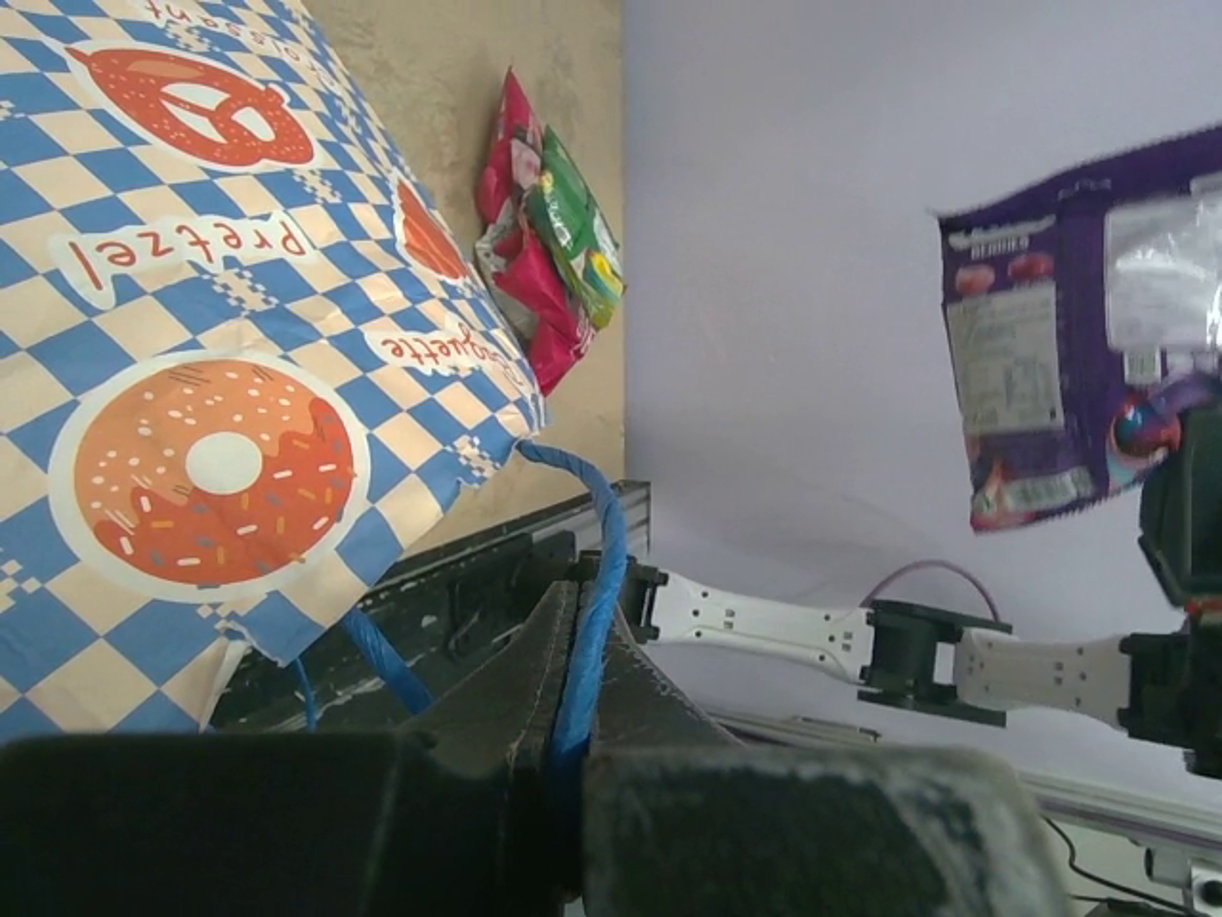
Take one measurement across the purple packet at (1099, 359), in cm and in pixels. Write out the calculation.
Physical size ≈ 14.1 cm
Edges: (1075, 167), (1117, 491)
Size in pixels = sqrt((1117 - 1075)^2 + (491 - 167)^2) = 327 px
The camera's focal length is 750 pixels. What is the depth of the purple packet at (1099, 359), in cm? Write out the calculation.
Distance = focal length * physical size / size in pixels = 750 * 14.1 / 327 = 32.3 cm
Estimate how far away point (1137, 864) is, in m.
0.71
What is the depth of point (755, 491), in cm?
91.0
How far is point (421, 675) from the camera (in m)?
0.60
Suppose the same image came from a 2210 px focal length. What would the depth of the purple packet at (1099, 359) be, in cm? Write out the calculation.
Distance = focal length * physical size / size in pixels = 2210 * 14.1 / 327 = 95.3 cm
